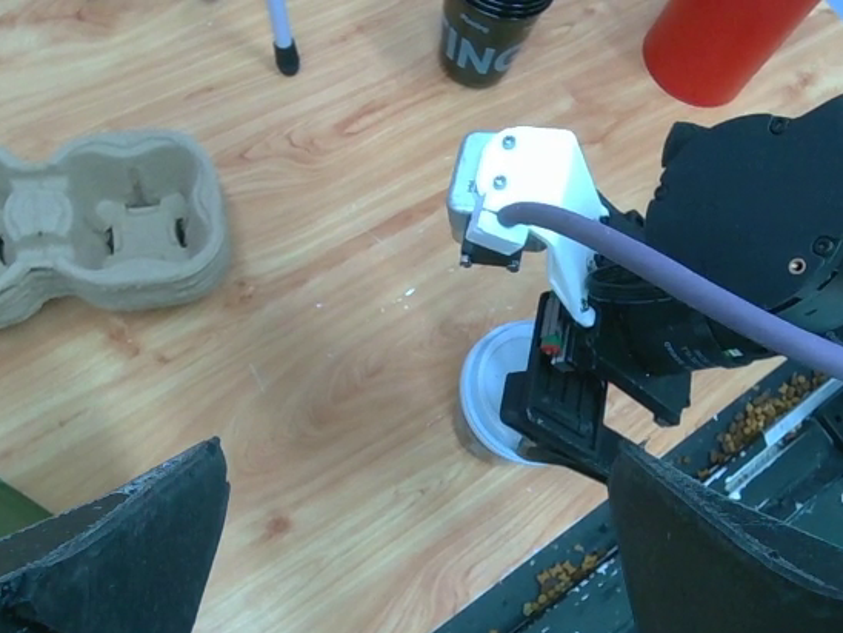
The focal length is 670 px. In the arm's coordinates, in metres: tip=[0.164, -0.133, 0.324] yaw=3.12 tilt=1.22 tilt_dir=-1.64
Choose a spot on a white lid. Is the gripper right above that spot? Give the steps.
White lid: at (500, 353)
Going straight down, the gripper lands at: (345, 553)
Error right in the image: about 0.084 m
Error up in the image: about 0.113 m
Image right, in the arm's axes = (cos(yaw), sin(yaw)) = (cos(3.12), sin(3.12)) = (-1.000, 0.022)
Image up, in the arm's axes = (-sin(yaw), cos(yaw)) = (-0.022, -1.000)
Move = error right * image right + error up * image up = 0.084 * (-1.000, 0.022) + 0.113 * (-0.022, -1.000) = (-0.086, -0.111) m
New position = tip + move = (0.164, -0.133) + (-0.086, -0.111) = (0.078, -0.244) m
Length of the move = sqrt((-0.086)^2 + (-0.111)^2) = 0.140 m
Lined up (within 0.02 m)? 0.140 >= 0.02, so no
